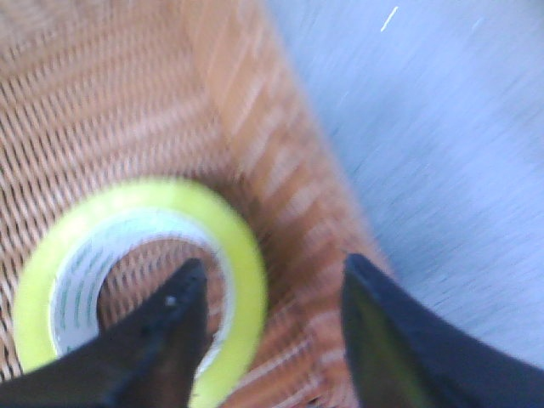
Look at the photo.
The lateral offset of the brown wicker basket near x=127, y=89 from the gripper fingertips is 3.4 in to the left.
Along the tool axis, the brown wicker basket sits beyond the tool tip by 6.7 in.
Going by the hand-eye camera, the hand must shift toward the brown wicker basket up.
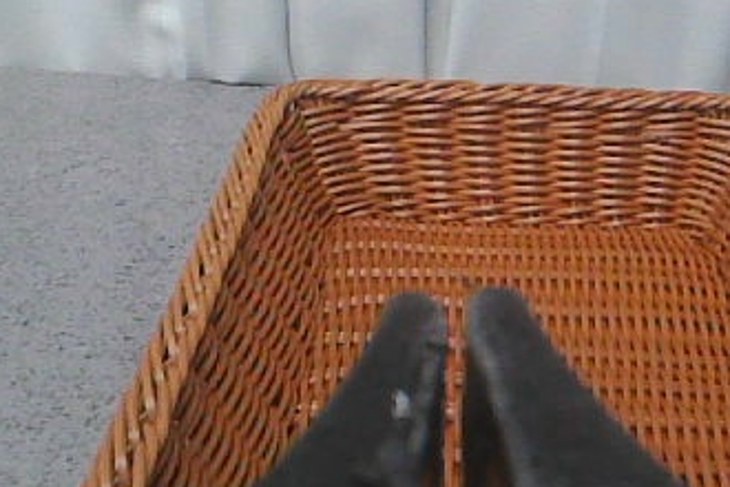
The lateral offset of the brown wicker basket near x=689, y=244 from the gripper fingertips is 4.4 in to the right.
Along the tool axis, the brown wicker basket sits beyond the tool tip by 13.3 in.
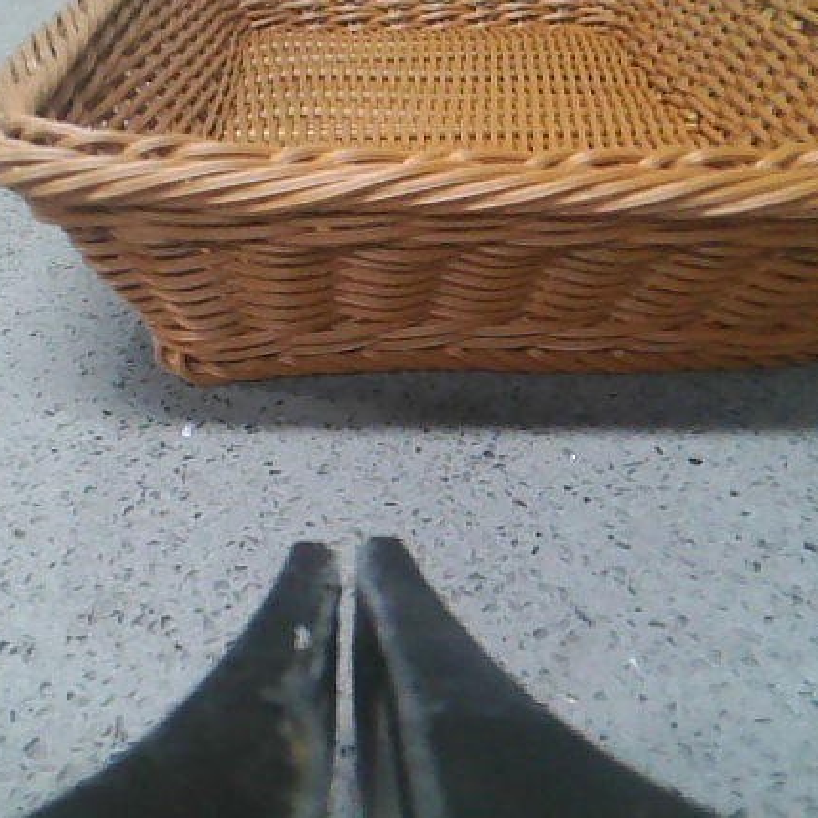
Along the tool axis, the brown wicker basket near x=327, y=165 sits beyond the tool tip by 3.1 in.
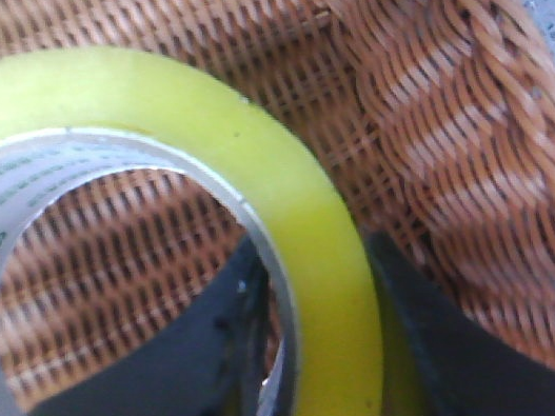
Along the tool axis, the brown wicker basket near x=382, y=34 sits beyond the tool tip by 2.8 in.
